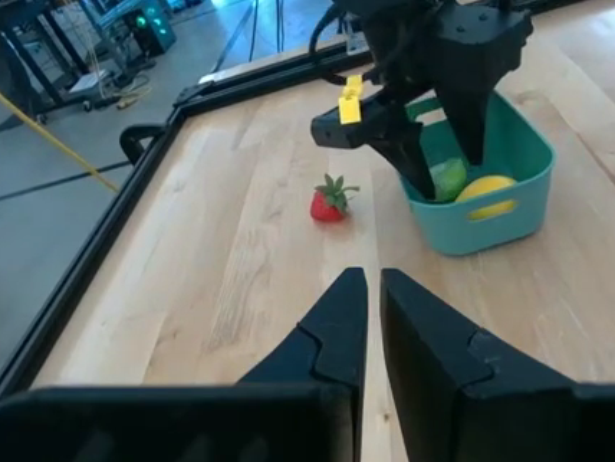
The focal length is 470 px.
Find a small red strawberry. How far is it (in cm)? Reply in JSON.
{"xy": [331, 200], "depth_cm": 40.9}
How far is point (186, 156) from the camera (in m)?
0.637
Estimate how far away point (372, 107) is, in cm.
30.3
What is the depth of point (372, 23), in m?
0.300
